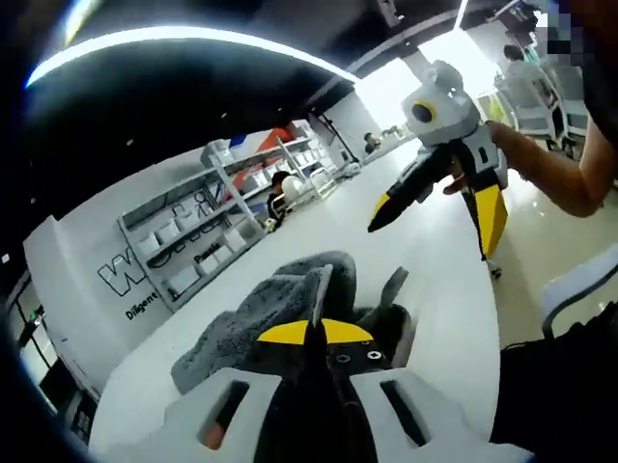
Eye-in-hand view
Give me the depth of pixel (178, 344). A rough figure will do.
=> 0.38 meters or so.
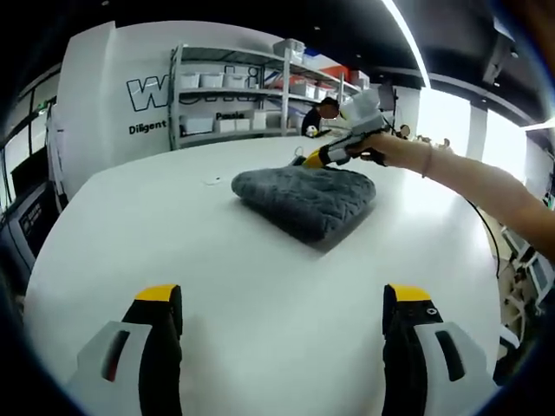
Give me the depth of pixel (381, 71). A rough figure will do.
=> 3.53 meters or so.
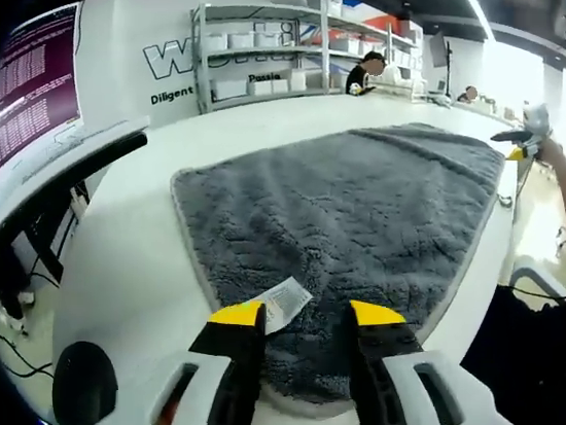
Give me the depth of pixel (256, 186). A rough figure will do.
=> 0.25 meters or so.
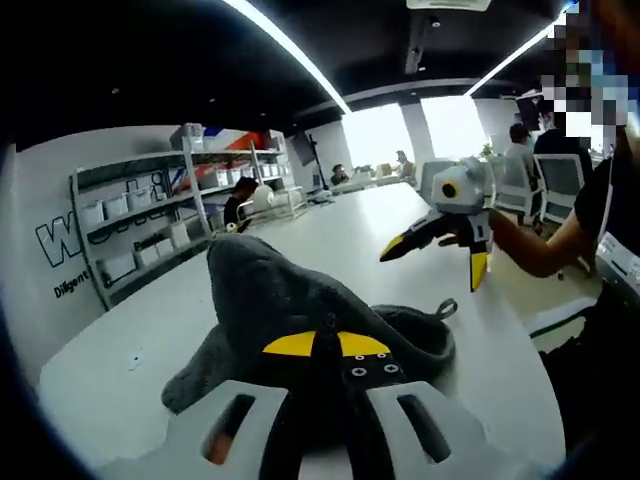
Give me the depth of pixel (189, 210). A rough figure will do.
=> 2.58 meters or so.
